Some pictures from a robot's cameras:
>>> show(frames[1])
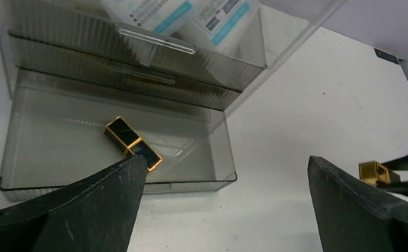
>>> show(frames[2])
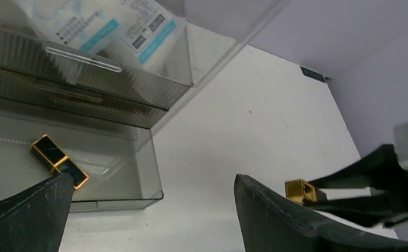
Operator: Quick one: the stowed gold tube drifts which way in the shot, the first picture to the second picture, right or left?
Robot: Left.
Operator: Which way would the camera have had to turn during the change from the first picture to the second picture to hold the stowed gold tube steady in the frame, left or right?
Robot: Left.
